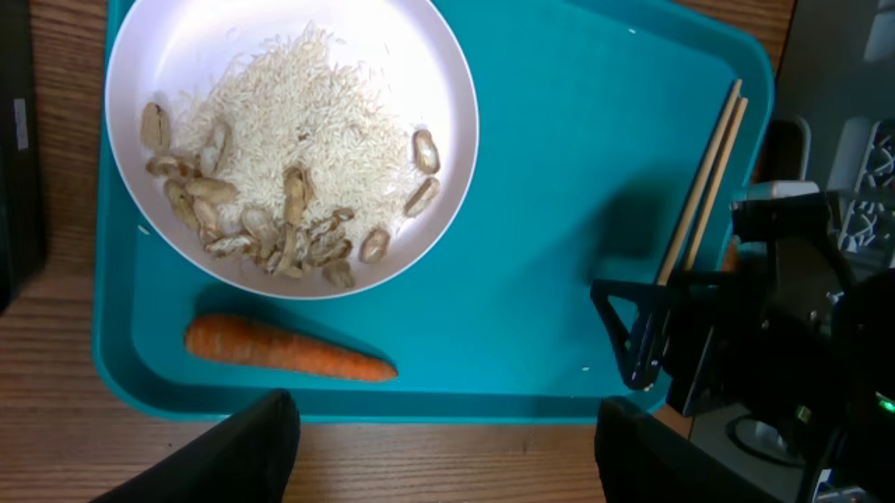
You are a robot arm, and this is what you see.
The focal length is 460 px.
Find the carrot in the camera frame (x right, y up, z backward) and report its coordinates in cm.
[-11.9, -4.8, -24.8]
